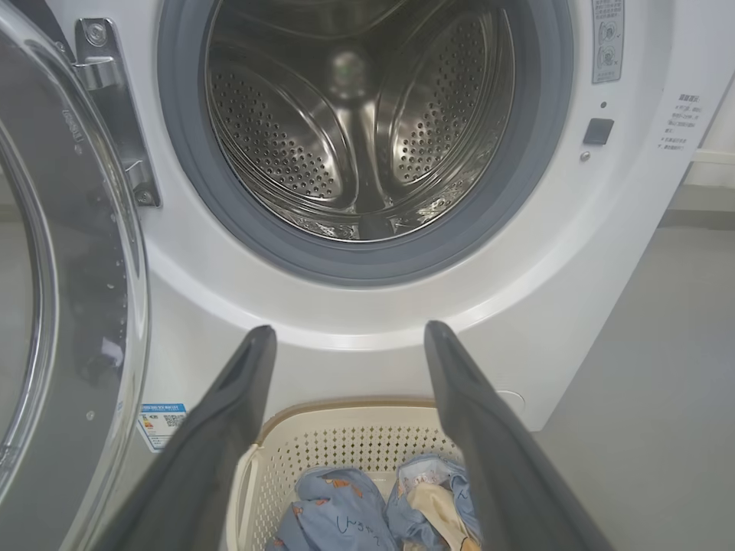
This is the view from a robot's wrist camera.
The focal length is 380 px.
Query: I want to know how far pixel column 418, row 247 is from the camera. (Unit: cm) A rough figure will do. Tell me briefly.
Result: Relative to the camera, pixel column 418, row 247 sits at a depth of 39cm.
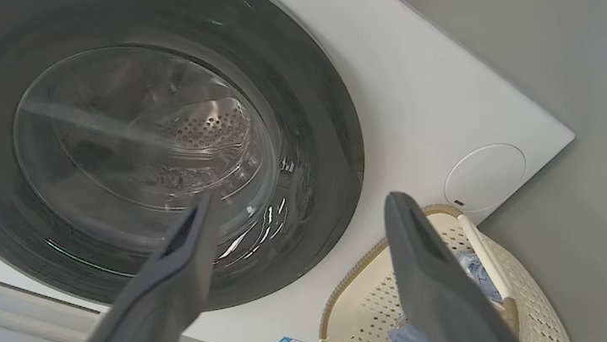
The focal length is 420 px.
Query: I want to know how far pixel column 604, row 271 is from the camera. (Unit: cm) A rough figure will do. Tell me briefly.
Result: Relative to the camera, pixel column 604, row 271 sits at a depth of 45cm.
